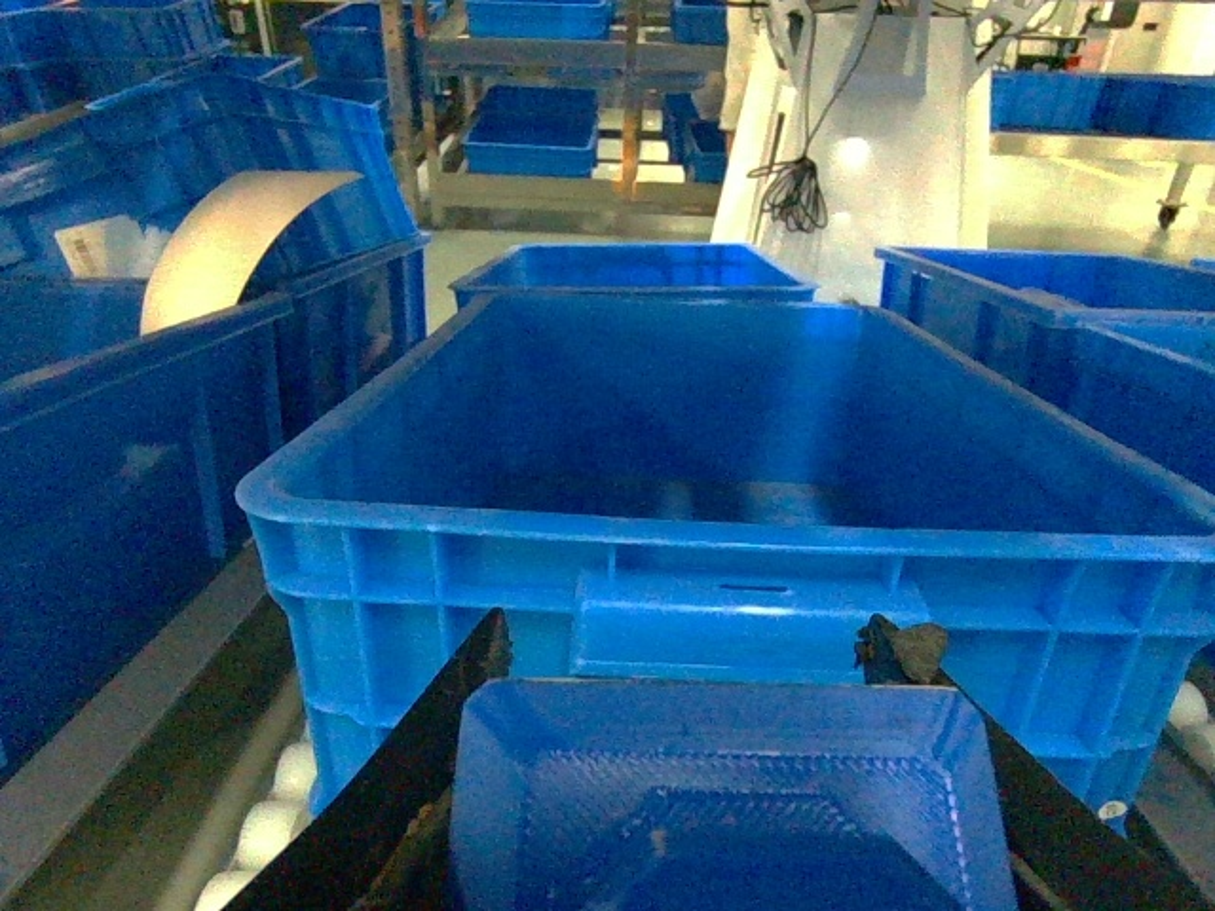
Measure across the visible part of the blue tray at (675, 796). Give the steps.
Real size ≈ 4.4 cm
Edge pixels: (454, 796), (995, 796)
Apparent size = 995 − 454 = 541 px
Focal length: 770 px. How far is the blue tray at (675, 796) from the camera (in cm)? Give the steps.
Depth = focal length × real size ÷ apparent size = 770 × 4.4 ÷ 541 = 6.3 cm
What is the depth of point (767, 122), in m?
1.326
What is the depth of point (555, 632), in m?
0.239
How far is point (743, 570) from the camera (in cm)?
22.5
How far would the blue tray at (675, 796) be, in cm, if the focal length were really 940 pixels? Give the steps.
Depth = focal length × real size ÷ apparent size = 940 × 4.4 ÷ 541 = 7.6 cm
